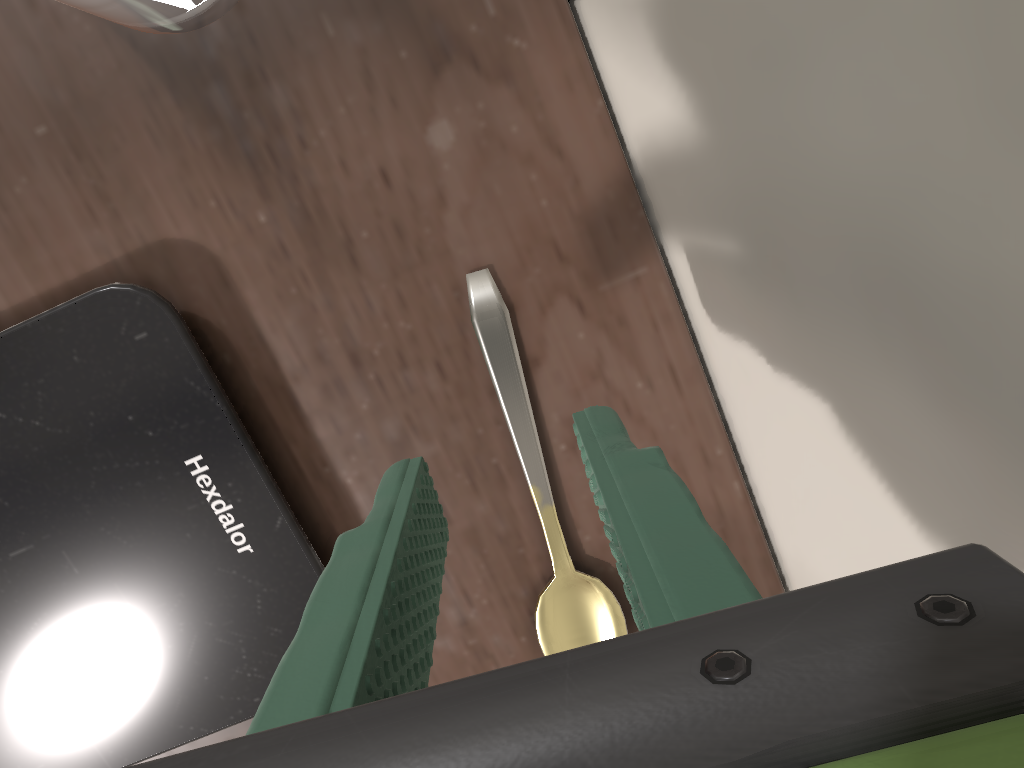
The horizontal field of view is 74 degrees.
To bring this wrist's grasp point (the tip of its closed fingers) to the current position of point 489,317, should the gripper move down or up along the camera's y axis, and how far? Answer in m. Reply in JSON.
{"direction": "up", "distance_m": 0.048}

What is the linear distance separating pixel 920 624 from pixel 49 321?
10.03 inches

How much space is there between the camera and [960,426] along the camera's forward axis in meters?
0.099

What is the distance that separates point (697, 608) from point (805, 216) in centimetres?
7.3

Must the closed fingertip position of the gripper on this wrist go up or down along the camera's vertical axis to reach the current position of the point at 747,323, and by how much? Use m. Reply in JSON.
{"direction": "up", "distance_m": 0.041}

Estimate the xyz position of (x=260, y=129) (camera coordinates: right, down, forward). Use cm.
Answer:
(-8.5, -8.6, 22.8)

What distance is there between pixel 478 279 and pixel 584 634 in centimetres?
15.2

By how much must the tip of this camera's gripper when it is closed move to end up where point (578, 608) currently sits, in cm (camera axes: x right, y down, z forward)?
(2.8, 6.7, 9.2)

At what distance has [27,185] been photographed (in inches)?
9.09

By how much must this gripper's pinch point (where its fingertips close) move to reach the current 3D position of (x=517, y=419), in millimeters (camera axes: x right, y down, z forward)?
(3, -11, 68)

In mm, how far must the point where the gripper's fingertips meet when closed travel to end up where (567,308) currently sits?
83

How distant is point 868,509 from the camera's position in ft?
0.493

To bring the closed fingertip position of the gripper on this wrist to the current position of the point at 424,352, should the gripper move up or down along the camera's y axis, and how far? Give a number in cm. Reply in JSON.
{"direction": "up", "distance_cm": 3.6}

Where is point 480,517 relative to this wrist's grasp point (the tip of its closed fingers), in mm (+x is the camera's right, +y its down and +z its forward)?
(-12, 28, 82)

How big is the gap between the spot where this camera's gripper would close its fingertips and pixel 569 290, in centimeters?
8.7

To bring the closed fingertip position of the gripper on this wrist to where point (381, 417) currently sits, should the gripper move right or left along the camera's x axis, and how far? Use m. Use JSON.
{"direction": "left", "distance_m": 0.048}

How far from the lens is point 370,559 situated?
12.9 centimetres

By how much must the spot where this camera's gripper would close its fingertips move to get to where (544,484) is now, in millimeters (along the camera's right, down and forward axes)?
(13, 14, 74)

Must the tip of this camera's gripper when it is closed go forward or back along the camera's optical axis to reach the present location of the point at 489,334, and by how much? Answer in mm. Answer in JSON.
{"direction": "forward", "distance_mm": 61}

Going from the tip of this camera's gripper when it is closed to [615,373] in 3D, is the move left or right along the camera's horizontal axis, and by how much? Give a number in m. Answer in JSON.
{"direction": "right", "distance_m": 0.039}
